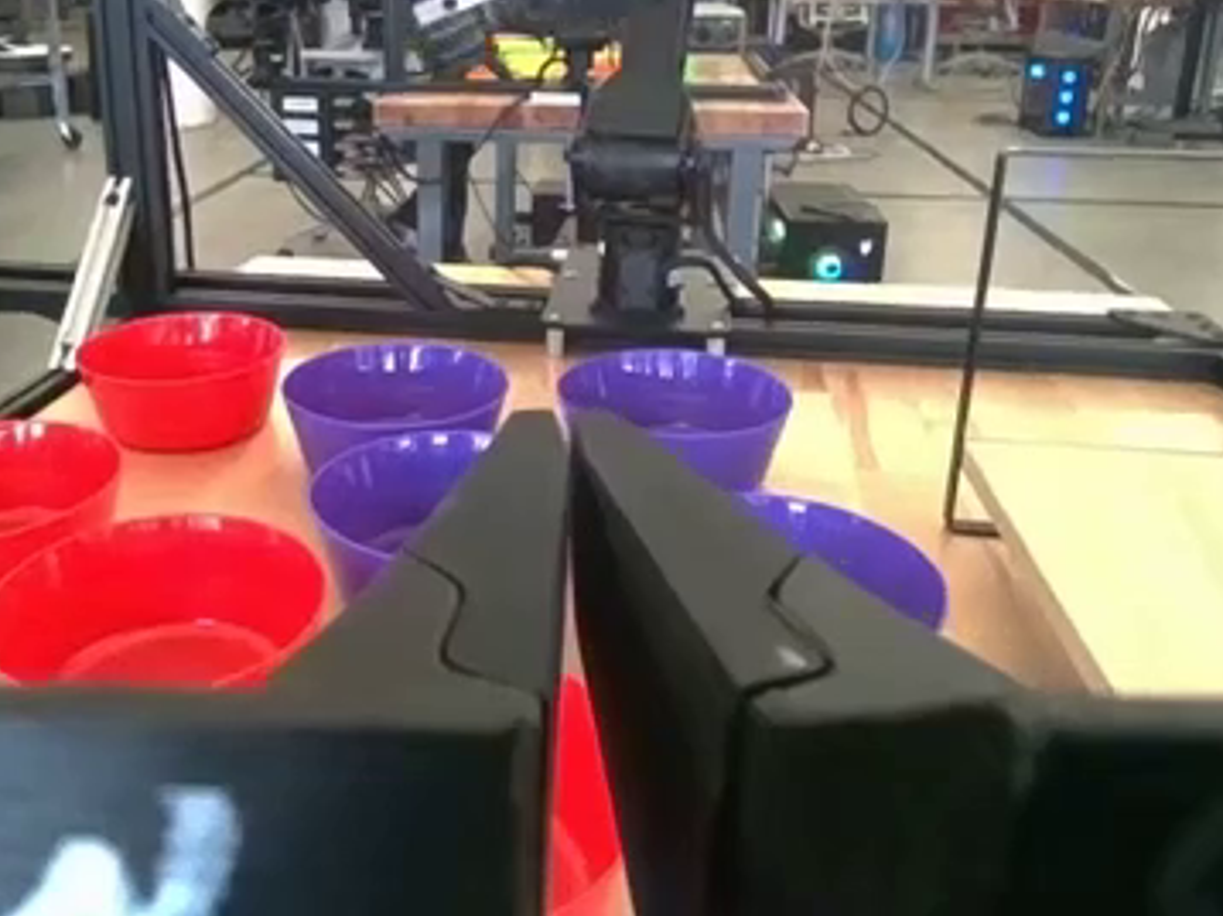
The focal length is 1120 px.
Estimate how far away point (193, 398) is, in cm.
70.5
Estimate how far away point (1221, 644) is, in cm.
41.7
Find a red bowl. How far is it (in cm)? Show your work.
Location: (203, 408)
Edge pixels: (83, 381), (275, 381)
Apparent size = 275 - 83 = 192 px
True size ~ 12.2 cm
Depth = focal length * true size / apparent size = 1120 * 12.2 / 192 = 71.2 cm
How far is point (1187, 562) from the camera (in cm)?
47.3
